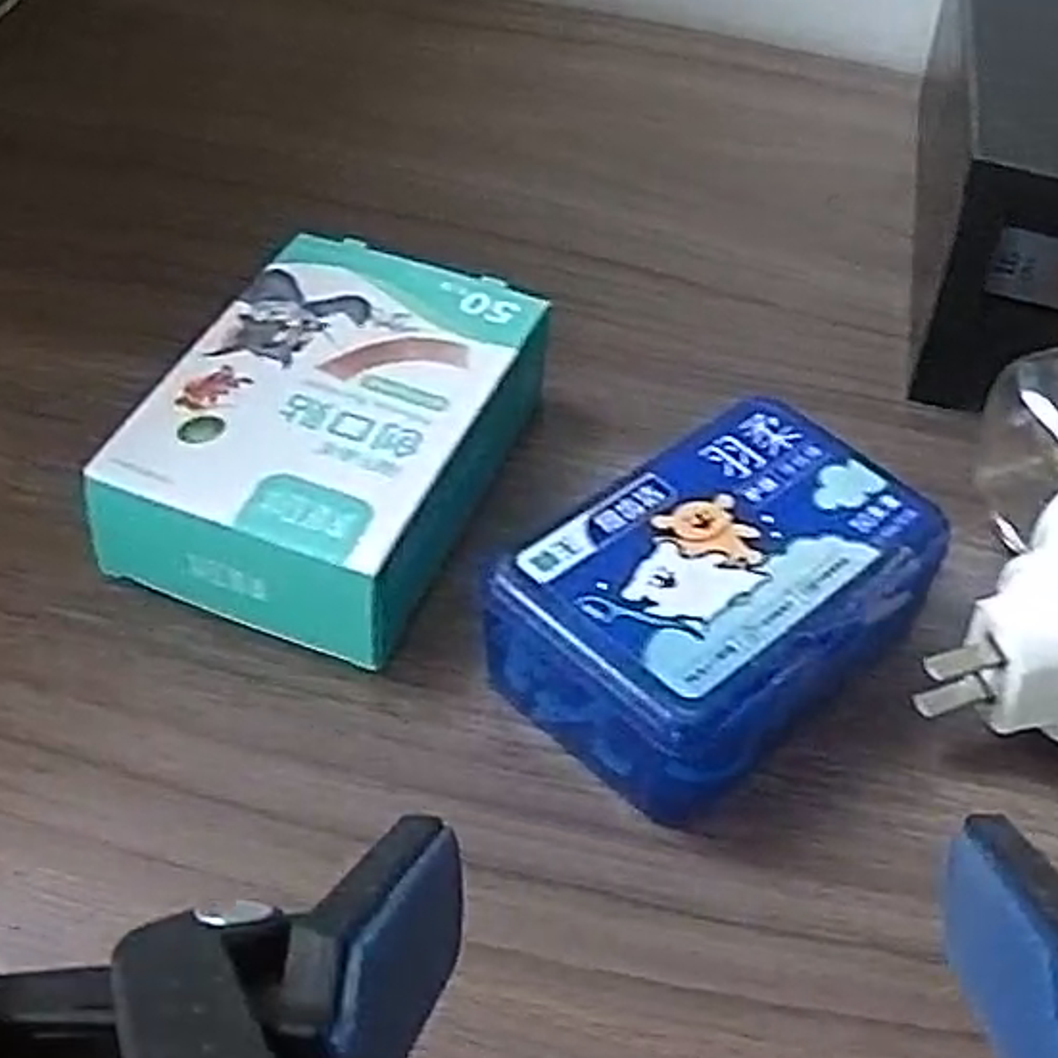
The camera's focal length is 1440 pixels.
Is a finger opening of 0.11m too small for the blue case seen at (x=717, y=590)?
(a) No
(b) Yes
a
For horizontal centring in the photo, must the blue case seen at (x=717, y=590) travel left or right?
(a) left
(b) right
a
